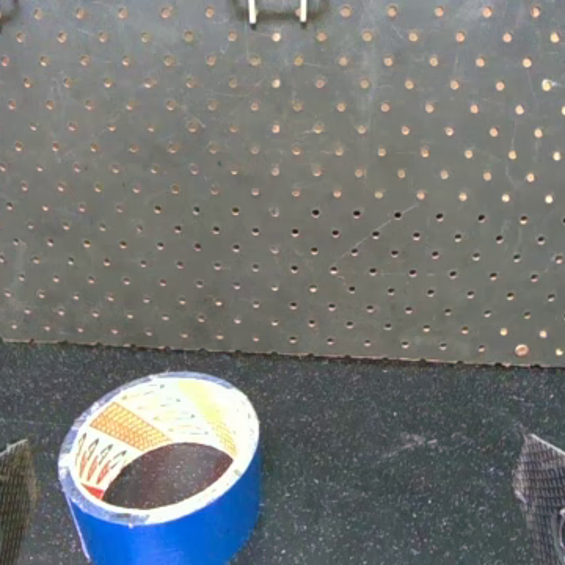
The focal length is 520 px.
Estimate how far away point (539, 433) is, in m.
0.30
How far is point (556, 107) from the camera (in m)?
0.29
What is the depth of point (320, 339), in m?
0.35
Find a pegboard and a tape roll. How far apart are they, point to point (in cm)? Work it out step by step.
Pegboard: pixel (452, 181), depth ≈ 30.8 cm
Tape roll: pixel (162, 452), depth ≈ 29.1 cm
Offset in the image plane ≈ 23.2 cm
Depth offset = 30.8 − 29.1 = 1.7 cm
Distance = √(offset in the image plane² + depth offset²) = √(23.2² + 1.7²) = 23.3 cm
